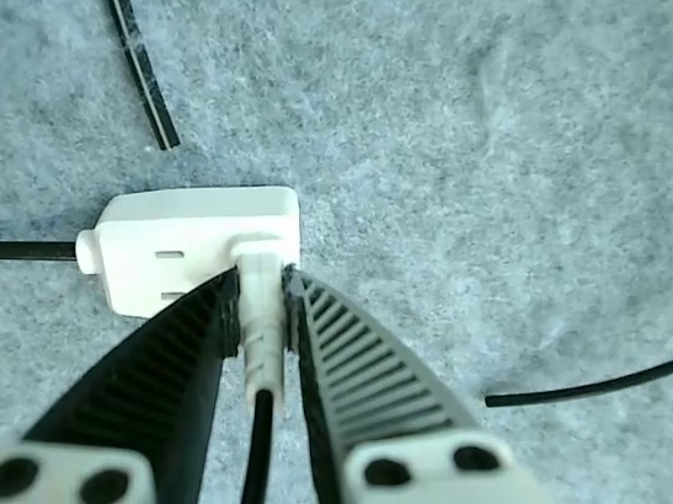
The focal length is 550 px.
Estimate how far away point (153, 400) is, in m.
0.09
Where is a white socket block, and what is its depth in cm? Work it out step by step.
Position in the image: (160, 242)
Edge pixels: (78, 262), (300, 238)
Size in pixels = sqrt((300 - 78)**2 + (262 - 238)**2) = 223 px
Actual size ~ 5.7 cm
Depth = focal length * actual size / size in pixels = 550 * 5.7 / 223 = 14.1 cm
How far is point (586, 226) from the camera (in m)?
0.15
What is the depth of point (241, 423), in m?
0.18
